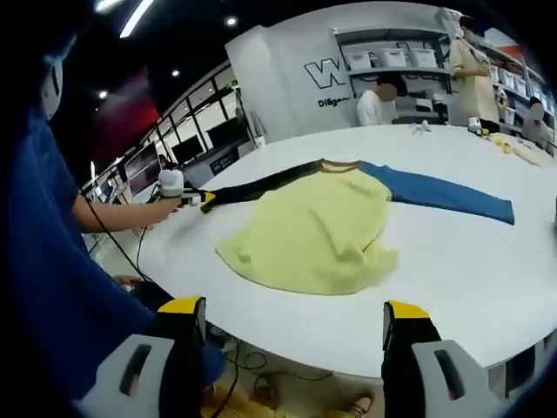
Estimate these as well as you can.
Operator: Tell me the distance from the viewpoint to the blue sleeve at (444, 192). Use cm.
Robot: 28.7
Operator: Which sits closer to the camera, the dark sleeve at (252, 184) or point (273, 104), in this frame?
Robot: dark sleeve at (252, 184)
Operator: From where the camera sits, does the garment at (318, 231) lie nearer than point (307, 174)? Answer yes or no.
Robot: yes
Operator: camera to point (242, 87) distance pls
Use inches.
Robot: 90.6
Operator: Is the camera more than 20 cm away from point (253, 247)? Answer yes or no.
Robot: yes
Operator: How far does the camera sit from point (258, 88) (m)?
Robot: 2.271
